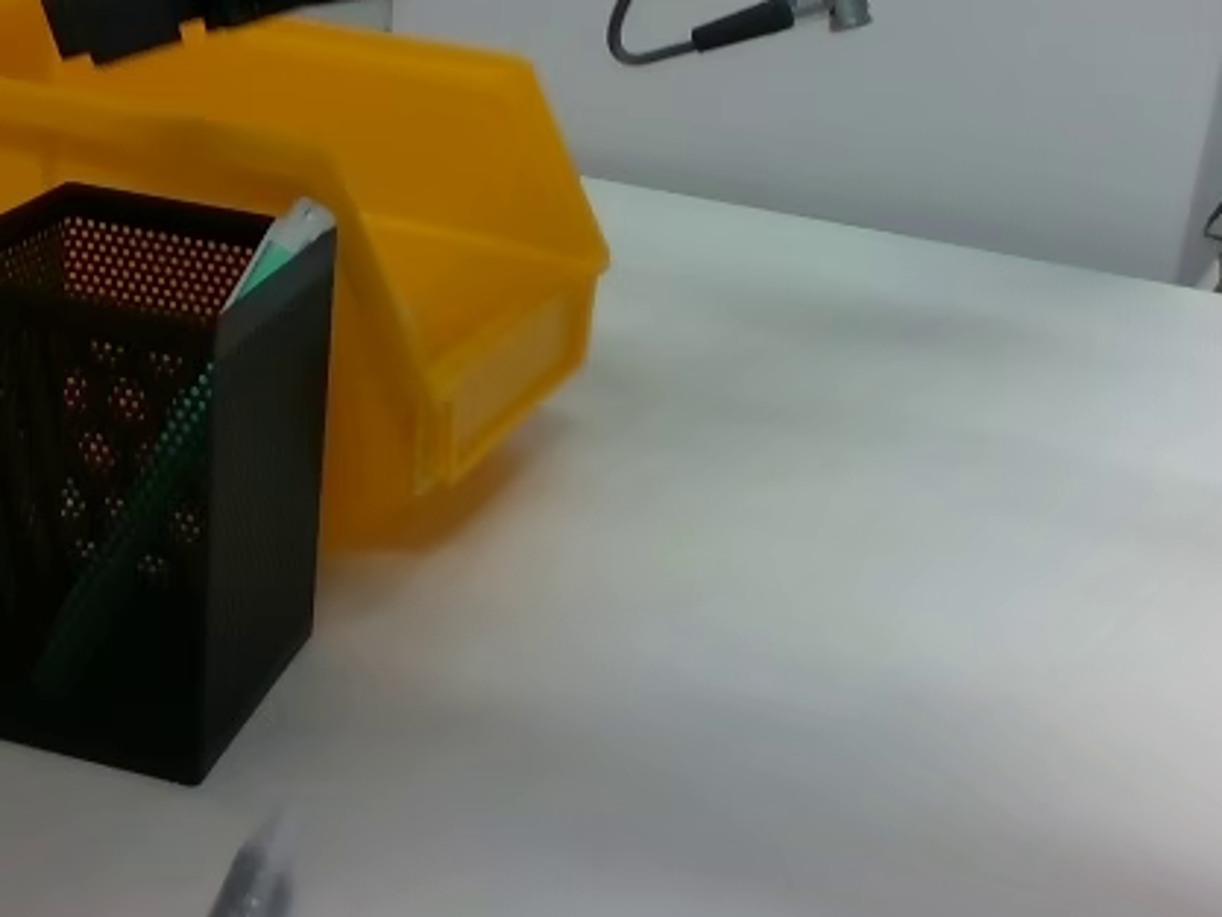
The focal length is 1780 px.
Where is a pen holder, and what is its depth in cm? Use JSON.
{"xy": [112, 423], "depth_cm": 36.9}
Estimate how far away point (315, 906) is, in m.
0.358
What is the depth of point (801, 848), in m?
0.390
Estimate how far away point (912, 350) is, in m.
0.696
